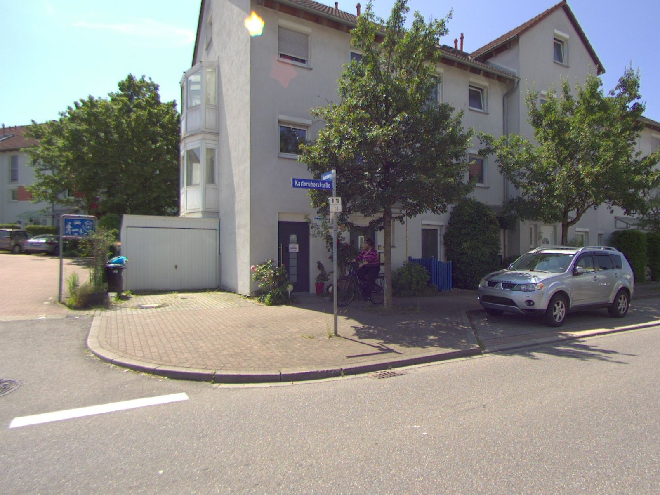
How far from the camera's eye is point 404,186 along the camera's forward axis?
8588 millimetres

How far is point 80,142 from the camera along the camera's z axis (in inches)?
929

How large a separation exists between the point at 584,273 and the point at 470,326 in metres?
3.37

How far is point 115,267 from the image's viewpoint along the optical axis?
37.9 ft

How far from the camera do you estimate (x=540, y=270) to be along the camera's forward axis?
8.82 metres

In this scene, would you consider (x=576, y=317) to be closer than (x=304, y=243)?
Yes

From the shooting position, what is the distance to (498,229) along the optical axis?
53.9 feet

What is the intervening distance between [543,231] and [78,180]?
24.9 meters

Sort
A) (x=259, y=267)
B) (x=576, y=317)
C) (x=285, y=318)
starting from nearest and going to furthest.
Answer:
(x=285, y=318)
(x=576, y=317)
(x=259, y=267)

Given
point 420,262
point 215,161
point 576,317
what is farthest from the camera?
point 215,161

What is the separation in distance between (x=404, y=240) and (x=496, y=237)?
131 inches

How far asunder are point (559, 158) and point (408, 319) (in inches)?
301

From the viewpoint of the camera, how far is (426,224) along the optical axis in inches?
584

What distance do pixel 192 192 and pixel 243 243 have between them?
14.2ft

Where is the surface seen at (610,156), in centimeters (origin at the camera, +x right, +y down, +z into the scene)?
(785, -246, 1109)

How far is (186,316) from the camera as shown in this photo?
817 centimetres

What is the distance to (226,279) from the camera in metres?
13.5

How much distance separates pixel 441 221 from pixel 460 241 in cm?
128

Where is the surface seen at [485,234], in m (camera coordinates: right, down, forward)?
(5.42, -0.43, 13.93)

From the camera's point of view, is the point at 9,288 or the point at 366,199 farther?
the point at 9,288

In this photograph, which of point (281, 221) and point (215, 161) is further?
point (215, 161)

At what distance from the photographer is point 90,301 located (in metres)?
9.83

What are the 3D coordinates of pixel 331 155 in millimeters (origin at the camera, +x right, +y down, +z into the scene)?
(34, -1840, 8453)
